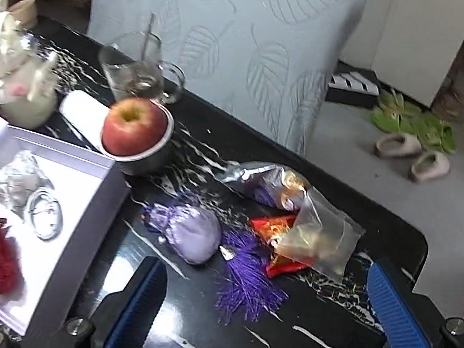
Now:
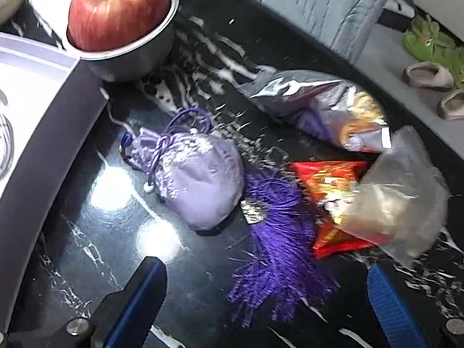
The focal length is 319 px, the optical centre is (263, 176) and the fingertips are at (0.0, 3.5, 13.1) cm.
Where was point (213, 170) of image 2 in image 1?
[201, 226]
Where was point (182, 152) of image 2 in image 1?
[181, 216]
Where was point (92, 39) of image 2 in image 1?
[121, 148]
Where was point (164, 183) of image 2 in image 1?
[171, 235]
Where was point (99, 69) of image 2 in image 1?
[124, 167]
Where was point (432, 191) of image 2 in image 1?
[341, 226]
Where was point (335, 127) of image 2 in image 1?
[276, 196]
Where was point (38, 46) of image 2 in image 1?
[74, 147]
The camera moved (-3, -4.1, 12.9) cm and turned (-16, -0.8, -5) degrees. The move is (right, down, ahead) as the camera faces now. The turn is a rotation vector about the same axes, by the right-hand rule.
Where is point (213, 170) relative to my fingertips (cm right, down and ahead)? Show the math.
Same point in image 1: (201, 226)
Lens distortion: small
Without the rotation = (201, 226) rotated by (16, 0.8, 5) degrees = (206, 131)
Shift in y = 131 - 170 = -39 px
Pixels from centre = 131 - 176 = -45 px
Depth = (focal length * move down - pixels from centre * move ahead) / shift = (319 * (-4.1) - (-45) * 12.9) / (-39) = (-1307.9 - (-580.5)) / (-39) = -727.4 / (-39) = 18.7 cm
Right of the camera = (x - centre x) * depth / focal length = (213 - 263) * 18.7 / 319 = -2.9 cm
Down from the camera = (y - centre y) * depth / focal length = (170 - 176) * 18.7 / 319 = -0.4 cm
Offset = (right, down, depth) - fingertips = (-2.9, -0.4, 18.7) - (0.0, 3.5, 13.1) = (-2.9, -3.9, 5.6) cm
If I closed now, would that point be between the fingertips? no
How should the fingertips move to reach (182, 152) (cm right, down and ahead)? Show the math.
Same point in image 1: (181, 216)
Lens distortion: too large to triangulate
Estimated depth ≈ 19.2 cm
Right of the camera = (x - centre x) * depth / focal length = (182 - 263) * 19.2 / 319 = -4.9 cm
Down from the camera = (y - centre y) * depth / focal length = (152 - 176) * 19.2 / 319 = -1.4 cm
Offset = (right, down, depth) - fingertips = (-4.9, -1.4, 19.2) - (0.0, 3.5, 13.1) = (-4.9, -4.9, 6.1) cm
If I closed now, would that point be between the fingertips? no
